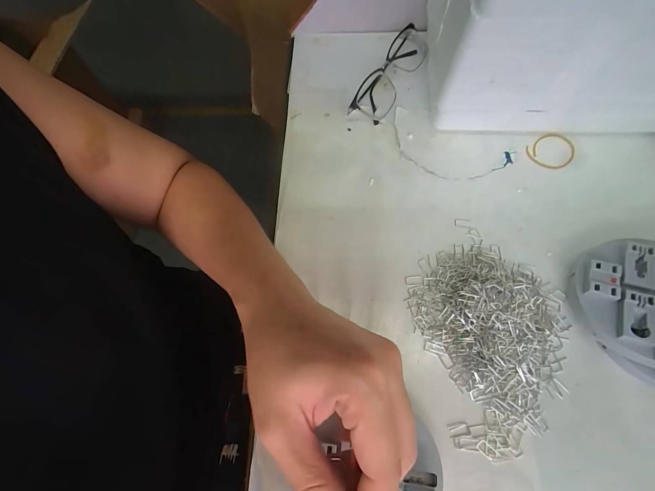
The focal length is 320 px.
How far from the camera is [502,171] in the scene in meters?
0.338

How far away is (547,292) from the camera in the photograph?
0.288 m

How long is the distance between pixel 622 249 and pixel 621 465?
16.6cm

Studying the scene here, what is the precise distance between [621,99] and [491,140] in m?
0.111

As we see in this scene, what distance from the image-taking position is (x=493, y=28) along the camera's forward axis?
0.231 m

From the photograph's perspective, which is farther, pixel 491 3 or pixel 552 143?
pixel 552 143

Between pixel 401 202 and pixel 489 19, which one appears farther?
pixel 401 202

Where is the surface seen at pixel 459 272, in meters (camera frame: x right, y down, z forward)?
(0.121, 0.024, 0.293)

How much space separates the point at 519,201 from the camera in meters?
0.322

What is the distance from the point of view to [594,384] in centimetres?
26.1

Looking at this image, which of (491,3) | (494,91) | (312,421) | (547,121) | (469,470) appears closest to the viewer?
(312,421)

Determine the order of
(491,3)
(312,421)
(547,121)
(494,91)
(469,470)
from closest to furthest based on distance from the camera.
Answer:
(312,421) < (491,3) < (469,470) < (494,91) < (547,121)

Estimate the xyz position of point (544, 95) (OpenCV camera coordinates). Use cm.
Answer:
(20.4, -14.1, 30.0)

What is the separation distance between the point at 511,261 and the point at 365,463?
0.235m

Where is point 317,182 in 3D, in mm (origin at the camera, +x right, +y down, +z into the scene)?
(-10, -67, 341)

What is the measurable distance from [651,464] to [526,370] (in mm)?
102

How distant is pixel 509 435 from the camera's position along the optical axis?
0.817 ft

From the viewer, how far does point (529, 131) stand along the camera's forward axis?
0.348 m

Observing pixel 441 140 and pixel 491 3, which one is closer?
pixel 491 3

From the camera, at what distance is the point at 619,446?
24.3 cm

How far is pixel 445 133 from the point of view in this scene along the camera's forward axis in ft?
1.153

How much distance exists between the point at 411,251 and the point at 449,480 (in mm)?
185

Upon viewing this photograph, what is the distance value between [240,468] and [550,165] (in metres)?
0.482
